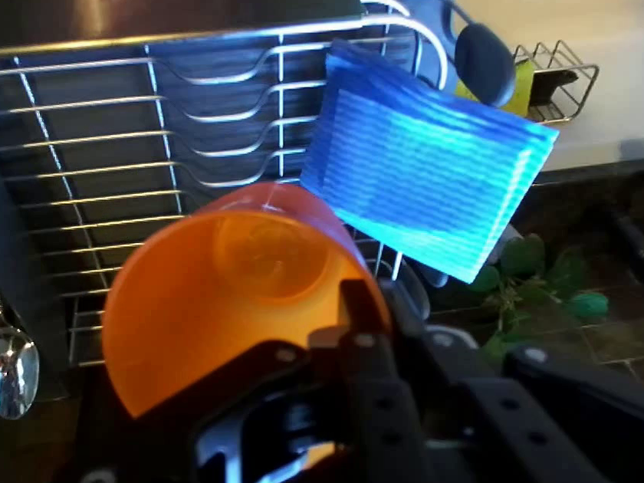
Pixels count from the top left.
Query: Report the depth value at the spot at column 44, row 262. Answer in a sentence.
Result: It's 0.522 meters away.
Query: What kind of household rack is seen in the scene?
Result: A wire dish rack
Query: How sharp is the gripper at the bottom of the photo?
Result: The gripper is dark and blurry rather than sharply focused.
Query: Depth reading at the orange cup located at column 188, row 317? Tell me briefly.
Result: Depth: 0.201 meters.
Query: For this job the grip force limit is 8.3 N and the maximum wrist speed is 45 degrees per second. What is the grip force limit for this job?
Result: 8.3 N
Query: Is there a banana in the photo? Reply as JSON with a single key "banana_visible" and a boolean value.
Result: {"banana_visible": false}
